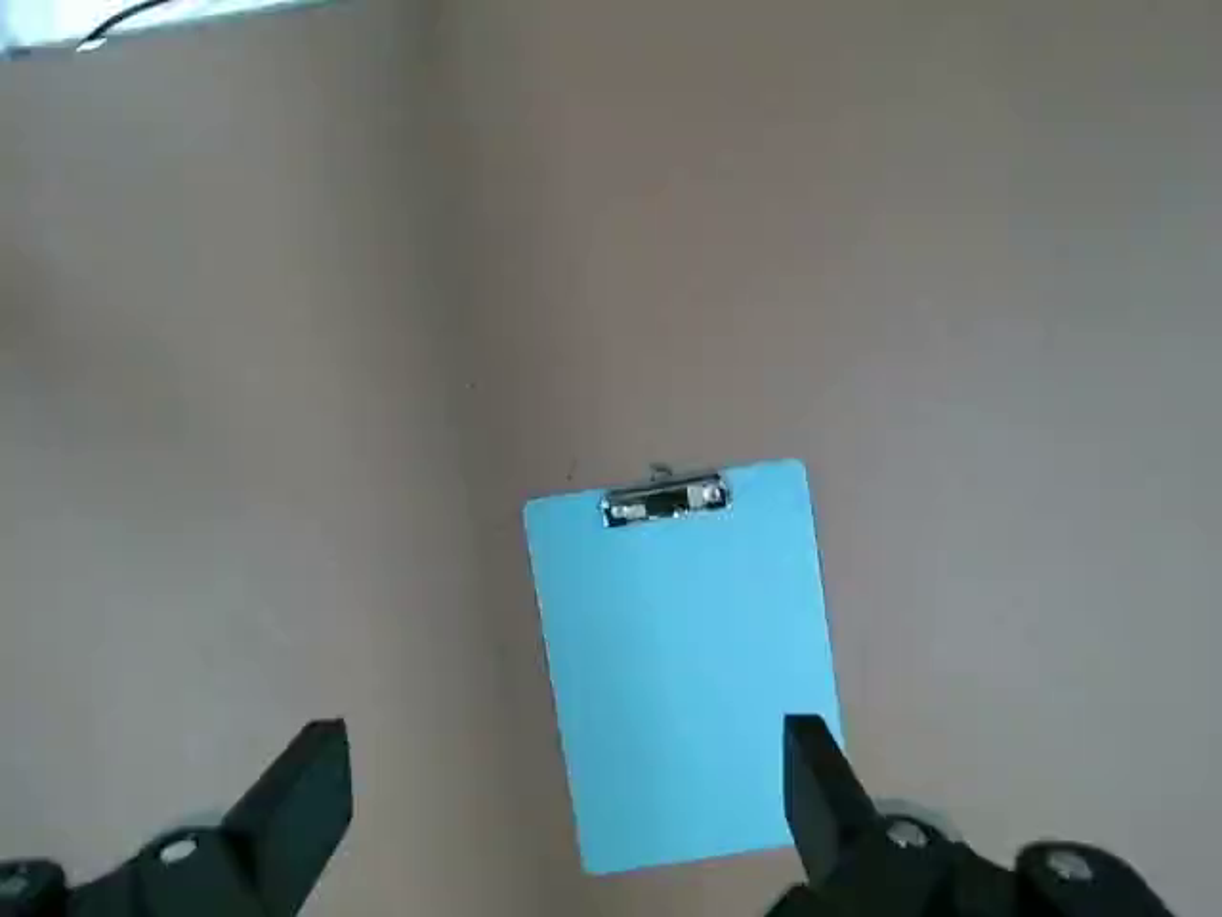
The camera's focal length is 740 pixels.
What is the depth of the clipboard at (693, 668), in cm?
58.1
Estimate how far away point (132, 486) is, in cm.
57.2
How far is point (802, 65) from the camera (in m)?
0.550
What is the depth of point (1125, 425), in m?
0.566
